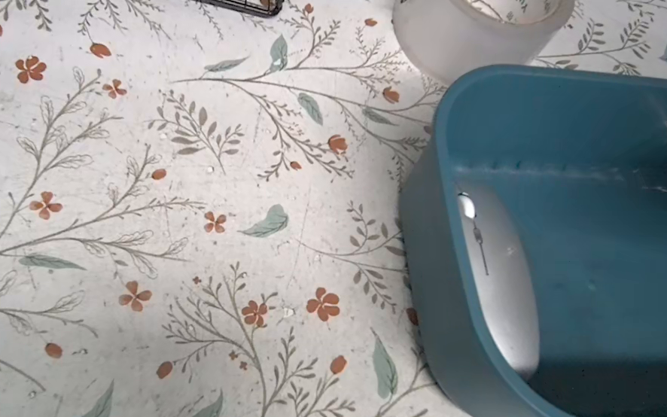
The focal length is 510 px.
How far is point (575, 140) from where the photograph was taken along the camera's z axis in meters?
0.32

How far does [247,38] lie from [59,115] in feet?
0.40

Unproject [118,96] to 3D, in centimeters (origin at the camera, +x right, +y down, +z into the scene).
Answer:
(-11.9, -5.7, 27.1)

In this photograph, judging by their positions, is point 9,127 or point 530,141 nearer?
point 9,127

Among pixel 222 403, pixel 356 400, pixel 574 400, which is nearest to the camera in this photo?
pixel 222 403

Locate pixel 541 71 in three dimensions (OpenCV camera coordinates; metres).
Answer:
(0.097, -0.060, 0.273)

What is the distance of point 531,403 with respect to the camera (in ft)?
0.63

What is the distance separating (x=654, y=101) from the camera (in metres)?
0.31

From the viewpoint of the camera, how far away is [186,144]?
0.27 meters

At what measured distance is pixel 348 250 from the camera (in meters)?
0.27

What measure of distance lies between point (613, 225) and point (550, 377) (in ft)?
0.35

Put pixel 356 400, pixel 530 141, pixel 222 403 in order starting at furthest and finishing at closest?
1. pixel 530 141
2. pixel 356 400
3. pixel 222 403

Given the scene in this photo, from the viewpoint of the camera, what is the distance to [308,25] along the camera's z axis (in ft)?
1.11

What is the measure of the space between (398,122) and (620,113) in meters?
0.12

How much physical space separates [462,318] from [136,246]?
0.15 metres

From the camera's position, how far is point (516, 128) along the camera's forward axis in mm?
300

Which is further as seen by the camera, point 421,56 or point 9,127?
point 421,56

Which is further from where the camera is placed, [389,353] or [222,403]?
[389,353]

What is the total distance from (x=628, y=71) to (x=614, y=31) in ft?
0.11

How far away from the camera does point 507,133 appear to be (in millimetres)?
301

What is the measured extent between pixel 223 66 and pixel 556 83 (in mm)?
176

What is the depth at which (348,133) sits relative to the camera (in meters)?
0.31

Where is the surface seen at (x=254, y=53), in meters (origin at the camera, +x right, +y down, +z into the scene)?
(-0.050, -0.086, 0.314)
